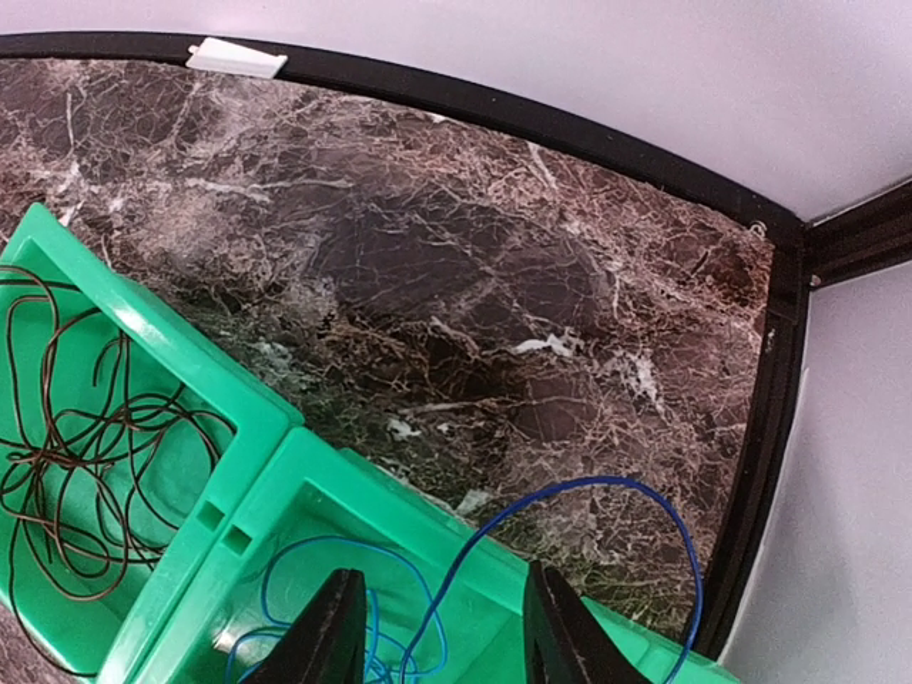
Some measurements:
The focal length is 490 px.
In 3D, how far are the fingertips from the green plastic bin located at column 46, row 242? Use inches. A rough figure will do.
6
